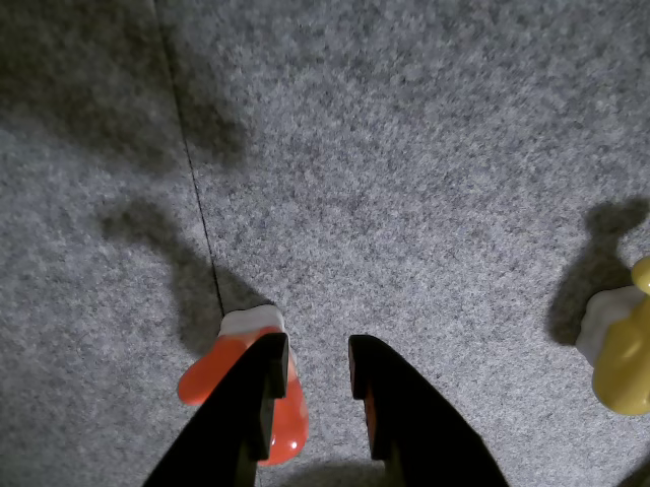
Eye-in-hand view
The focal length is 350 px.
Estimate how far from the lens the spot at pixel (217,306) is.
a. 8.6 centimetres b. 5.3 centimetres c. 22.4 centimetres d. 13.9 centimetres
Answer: c.
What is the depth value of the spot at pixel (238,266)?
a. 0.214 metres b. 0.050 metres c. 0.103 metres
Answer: a.
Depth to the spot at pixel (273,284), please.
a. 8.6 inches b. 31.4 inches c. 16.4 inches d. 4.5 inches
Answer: a.
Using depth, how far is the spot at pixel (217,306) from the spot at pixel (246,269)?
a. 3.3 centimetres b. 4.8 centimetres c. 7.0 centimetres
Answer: a.
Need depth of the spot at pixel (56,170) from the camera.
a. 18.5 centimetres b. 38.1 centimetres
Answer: a.
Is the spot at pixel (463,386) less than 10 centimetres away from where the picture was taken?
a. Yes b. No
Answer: b.
